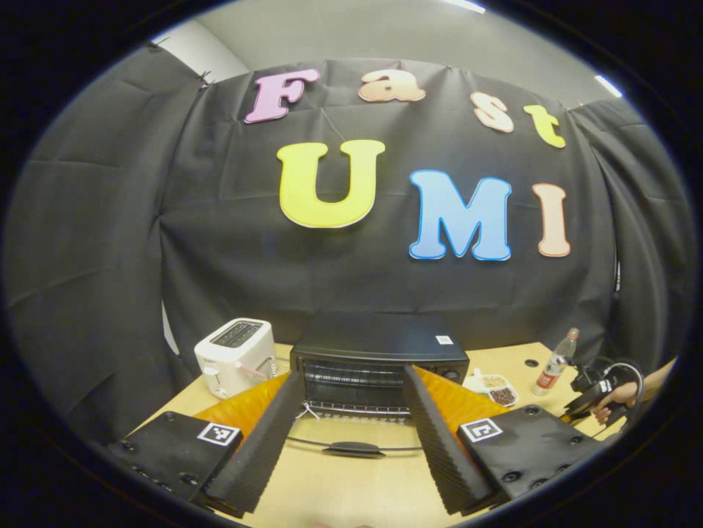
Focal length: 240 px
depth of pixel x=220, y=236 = 71.0 cm
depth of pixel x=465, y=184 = 65.5 cm
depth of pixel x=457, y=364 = 36.7 cm
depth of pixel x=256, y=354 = 48.3 cm
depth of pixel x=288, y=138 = 67.5 cm
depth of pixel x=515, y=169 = 62.8 cm
